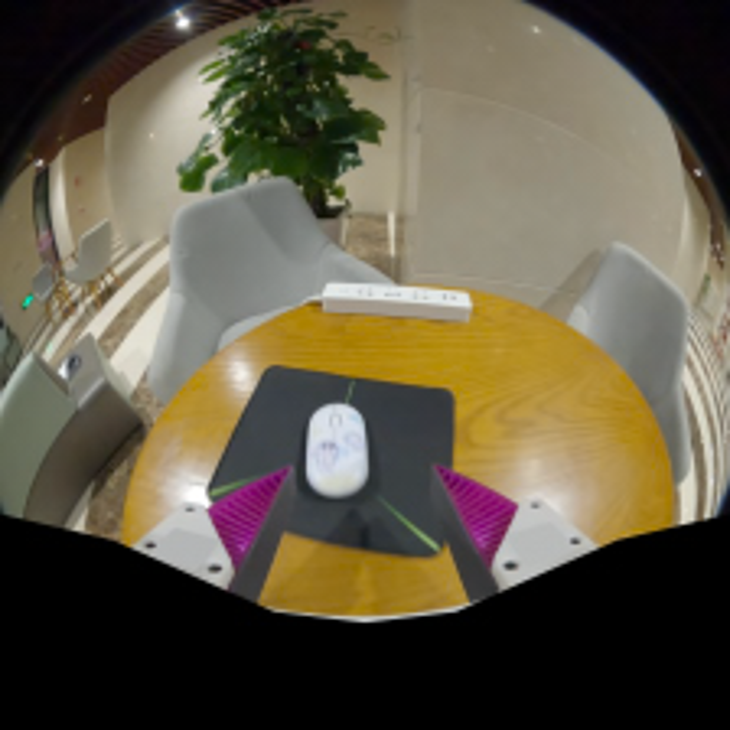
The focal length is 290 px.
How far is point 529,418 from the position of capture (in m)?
0.311

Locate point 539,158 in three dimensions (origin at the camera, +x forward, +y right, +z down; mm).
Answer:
(550, 523, -619)

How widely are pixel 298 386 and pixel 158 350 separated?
50.3 centimetres

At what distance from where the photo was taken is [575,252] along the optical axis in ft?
2.504

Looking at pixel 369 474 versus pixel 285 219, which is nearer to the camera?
pixel 369 474

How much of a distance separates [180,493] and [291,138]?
1500 mm

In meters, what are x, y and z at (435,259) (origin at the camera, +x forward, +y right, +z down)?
(0.867, 0.226, -0.341)

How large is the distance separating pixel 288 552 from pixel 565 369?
444 millimetres

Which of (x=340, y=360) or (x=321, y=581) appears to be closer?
(x=321, y=581)

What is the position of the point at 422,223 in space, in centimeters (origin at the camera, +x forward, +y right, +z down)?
(77.9, 17.1, -42.6)

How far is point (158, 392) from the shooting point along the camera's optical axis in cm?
53.3

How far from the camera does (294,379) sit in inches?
13.97

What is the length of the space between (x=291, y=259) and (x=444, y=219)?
1.789 feet

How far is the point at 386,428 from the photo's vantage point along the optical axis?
308 millimetres

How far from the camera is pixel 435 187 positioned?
0.689 metres

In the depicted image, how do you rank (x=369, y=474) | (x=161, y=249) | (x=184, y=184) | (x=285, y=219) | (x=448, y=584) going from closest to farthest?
(x=448, y=584) < (x=369, y=474) < (x=285, y=219) < (x=184, y=184) < (x=161, y=249)

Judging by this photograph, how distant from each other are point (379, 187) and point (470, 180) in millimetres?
2839

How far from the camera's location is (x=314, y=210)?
1533mm

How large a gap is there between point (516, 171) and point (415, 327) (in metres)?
0.660

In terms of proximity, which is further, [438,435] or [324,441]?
[438,435]

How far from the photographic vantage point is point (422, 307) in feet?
1.417

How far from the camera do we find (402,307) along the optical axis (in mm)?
437

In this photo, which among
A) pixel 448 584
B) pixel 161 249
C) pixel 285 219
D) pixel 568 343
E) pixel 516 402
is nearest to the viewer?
pixel 448 584
